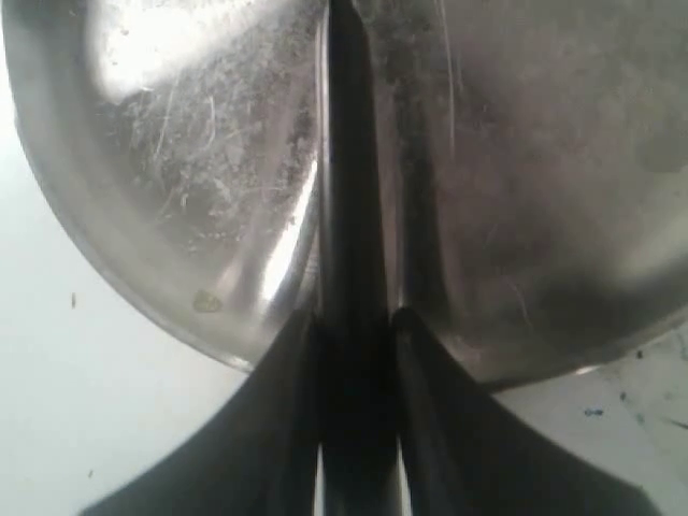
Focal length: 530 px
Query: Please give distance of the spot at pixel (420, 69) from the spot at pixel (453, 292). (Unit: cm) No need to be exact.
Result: Around 6 cm, point to point.
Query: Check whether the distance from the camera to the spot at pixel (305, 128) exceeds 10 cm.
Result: yep
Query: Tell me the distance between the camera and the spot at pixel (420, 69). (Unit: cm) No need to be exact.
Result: Depth: 15 cm.
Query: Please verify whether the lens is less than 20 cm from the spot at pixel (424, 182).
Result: yep
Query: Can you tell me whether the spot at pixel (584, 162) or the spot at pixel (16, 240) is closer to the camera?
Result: Looks like the spot at pixel (584, 162).
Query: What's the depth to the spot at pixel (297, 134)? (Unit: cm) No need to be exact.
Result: It's roughly 16 cm from the lens.
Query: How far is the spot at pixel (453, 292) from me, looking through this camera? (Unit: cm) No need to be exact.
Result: Around 14 cm.
